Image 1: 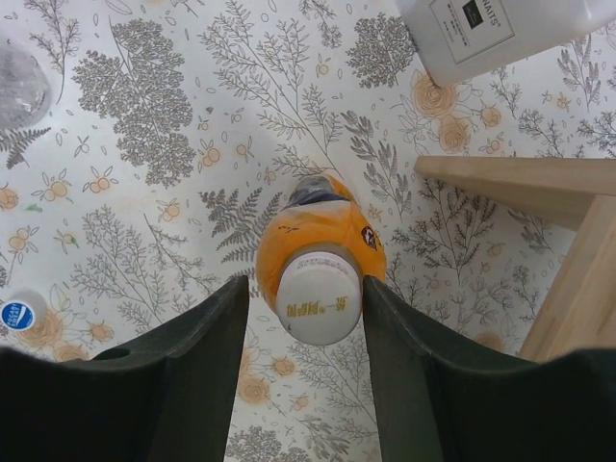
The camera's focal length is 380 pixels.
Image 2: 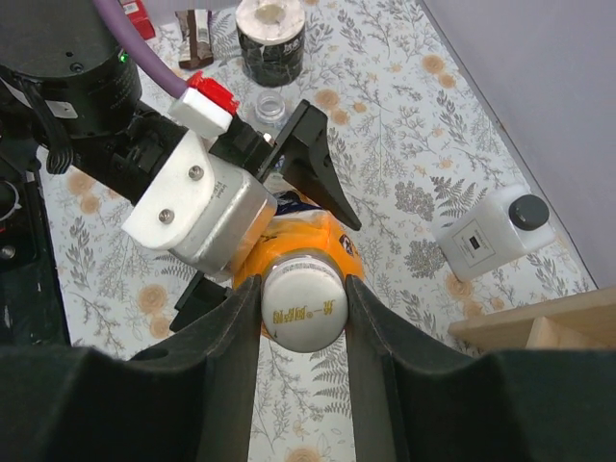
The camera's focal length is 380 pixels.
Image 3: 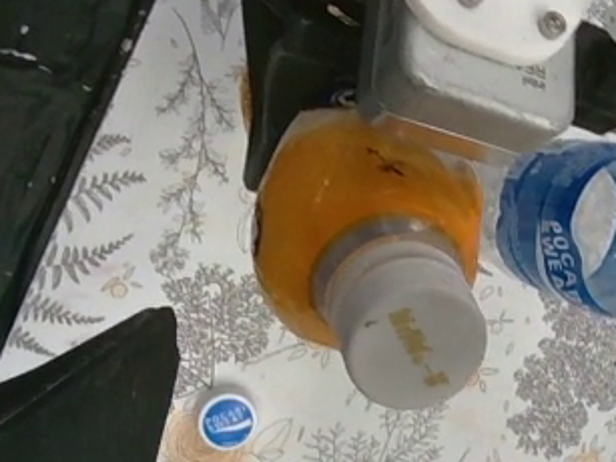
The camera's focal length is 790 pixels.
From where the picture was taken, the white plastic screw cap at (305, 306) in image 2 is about 12.6cm away.
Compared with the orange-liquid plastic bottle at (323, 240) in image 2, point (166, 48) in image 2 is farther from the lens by 49.3cm.
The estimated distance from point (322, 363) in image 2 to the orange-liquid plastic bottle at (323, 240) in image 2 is 38.0cm.
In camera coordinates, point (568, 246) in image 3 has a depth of 27.1cm.
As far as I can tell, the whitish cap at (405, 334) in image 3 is 15.5cm from the camera.
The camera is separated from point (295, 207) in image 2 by 18.5cm.
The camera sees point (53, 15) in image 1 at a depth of 28.9cm.
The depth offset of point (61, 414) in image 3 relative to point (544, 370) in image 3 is -33.9cm.
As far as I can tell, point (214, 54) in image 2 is 64.4cm from the camera.
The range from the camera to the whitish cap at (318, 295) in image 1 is 13.3cm.
